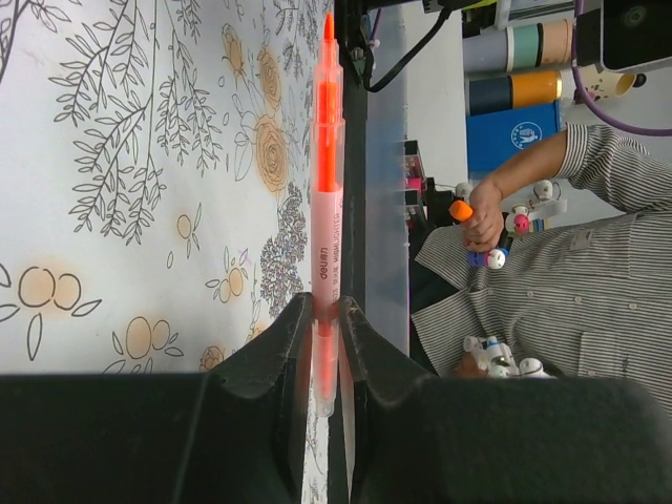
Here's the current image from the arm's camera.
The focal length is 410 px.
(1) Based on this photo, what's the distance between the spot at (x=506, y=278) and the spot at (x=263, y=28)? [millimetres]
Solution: Around 740 mm.
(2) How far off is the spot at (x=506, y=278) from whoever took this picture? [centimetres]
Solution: Around 82.1 cm.
